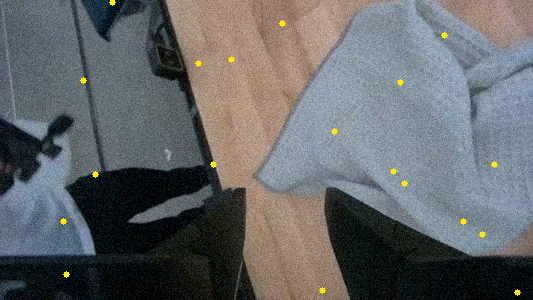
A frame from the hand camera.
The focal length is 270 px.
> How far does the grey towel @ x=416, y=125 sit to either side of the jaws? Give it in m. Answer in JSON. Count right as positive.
{"right_m": 0.134}
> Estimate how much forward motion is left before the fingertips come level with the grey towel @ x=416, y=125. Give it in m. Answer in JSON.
{"answer_m": 0.153}
